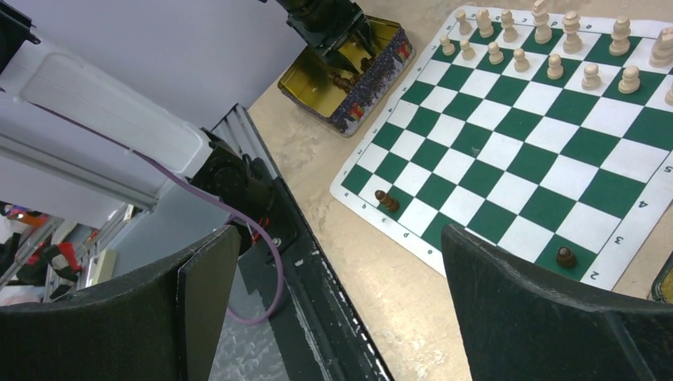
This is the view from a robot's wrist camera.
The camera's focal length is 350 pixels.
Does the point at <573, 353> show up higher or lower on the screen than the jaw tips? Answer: lower
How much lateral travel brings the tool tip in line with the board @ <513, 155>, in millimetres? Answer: 186 millimetres right
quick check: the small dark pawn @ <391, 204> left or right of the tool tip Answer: right
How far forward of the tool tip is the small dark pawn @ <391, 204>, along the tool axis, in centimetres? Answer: 17.2 centimetres
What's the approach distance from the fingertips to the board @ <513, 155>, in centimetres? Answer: 18.5 centimetres
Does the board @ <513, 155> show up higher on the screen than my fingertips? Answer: yes
